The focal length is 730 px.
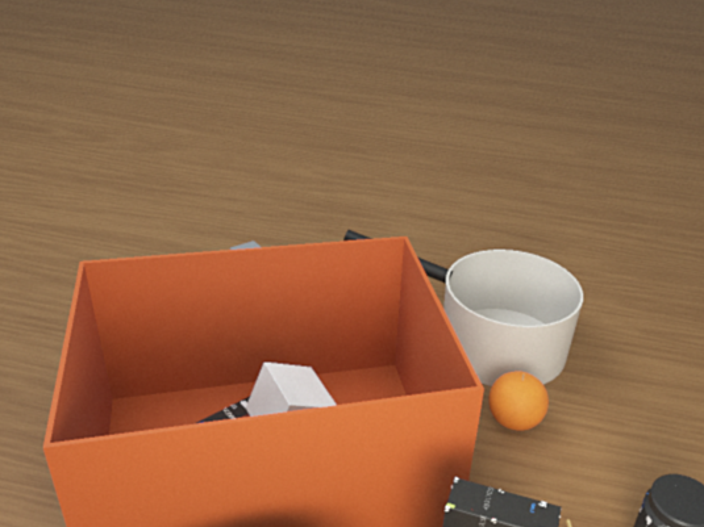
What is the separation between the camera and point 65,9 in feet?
8.718

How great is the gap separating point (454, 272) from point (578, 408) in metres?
0.269

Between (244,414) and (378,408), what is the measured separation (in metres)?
0.299

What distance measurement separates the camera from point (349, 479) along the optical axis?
739 millimetres

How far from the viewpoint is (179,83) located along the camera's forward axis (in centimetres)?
206.4

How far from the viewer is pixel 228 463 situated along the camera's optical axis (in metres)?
0.693

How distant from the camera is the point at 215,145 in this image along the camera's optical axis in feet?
5.643

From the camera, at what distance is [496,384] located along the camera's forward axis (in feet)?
3.122

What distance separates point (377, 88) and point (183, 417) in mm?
1353

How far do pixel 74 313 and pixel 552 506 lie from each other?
1.731 ft

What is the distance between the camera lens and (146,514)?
0.708 metres

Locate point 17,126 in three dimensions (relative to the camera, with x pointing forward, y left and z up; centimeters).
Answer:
(177.1, 77.9, 32.0)

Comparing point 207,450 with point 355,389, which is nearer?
point 207,450

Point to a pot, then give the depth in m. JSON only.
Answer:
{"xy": [511, 301], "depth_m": 1.178}

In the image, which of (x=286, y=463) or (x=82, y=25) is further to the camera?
(x=82, y=25)

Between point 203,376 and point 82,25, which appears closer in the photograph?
point 203,376

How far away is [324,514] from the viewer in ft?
2.498

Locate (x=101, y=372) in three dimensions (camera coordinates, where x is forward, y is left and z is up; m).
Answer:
(0.935, 0.312, -0.137)
